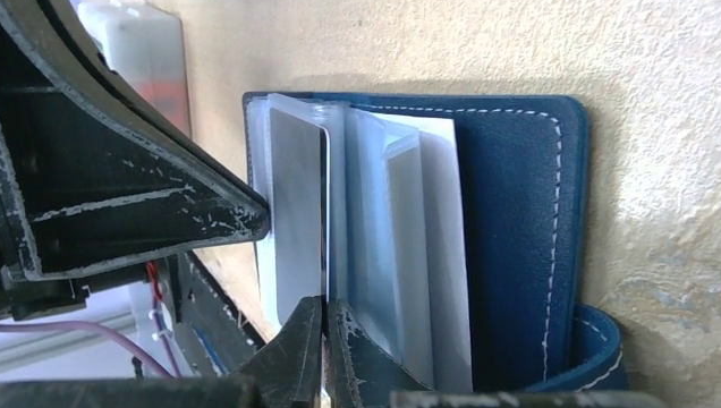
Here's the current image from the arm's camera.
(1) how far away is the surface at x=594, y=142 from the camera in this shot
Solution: Depth: 9.1 centimetres.
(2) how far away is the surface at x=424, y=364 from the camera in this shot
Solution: Depth: 12.5 centimetres.
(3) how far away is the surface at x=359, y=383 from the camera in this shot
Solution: Depth: 7.9 centimetres.
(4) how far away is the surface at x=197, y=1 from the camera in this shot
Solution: Depth: 24.6 centimetres.
